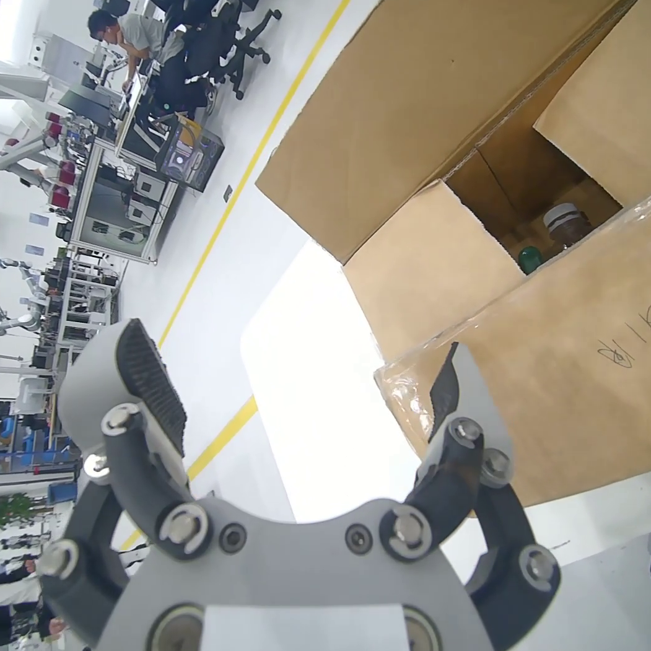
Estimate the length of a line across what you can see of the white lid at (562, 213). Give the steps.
True span ≈ 3.1 cm
Edge pixels: (543, 222), (575, 207)
Span in pixels = √((575 − 543)² + (222 − 207)²) = 35 px
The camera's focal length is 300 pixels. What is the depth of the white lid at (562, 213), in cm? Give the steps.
Depth = focal length × true span / span in pixels = 300 × 3.1 / 35 = 26.6 cm
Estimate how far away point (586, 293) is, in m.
0.16
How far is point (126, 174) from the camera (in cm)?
319.7
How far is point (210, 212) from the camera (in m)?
2.51
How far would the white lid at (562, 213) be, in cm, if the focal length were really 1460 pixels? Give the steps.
Depth = focal length × true span / span in pixels = 1460 × 3.1 / 35 = 129.3 cm
